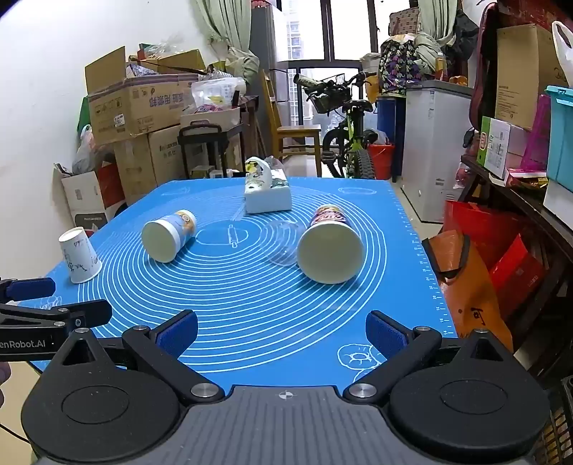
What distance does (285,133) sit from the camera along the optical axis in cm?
183.8

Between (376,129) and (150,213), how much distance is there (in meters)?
1.972

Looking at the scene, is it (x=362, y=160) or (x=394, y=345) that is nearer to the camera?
(x=394, y=345)

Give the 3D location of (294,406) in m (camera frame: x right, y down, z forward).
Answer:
(0.002, 0.033, 0.051)

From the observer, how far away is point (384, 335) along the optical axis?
0.109 metres

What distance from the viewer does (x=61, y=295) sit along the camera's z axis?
1.054 ft

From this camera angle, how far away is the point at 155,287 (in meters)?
0.341

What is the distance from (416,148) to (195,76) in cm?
130.8

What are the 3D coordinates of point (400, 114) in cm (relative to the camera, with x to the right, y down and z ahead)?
(86.7, -103.4, 168.2)

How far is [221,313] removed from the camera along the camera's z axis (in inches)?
11.69

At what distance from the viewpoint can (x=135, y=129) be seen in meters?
0.766

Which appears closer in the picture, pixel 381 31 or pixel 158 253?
pixel 158 253

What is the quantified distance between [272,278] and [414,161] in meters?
1.548

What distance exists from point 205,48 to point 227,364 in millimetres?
2168

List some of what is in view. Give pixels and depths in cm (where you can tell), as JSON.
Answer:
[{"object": "tissue box", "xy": [266, 193], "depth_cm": 50.0}, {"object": "purple-labelled cup", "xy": [331, 244], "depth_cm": 30.7}, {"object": "clear plastic cup", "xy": [282, 244]}, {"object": "blue-labelled cup", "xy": [168, 234], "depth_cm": 36.5}]

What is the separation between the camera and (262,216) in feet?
1.674

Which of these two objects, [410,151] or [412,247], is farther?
[410,151]

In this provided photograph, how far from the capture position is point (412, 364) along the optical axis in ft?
0.218
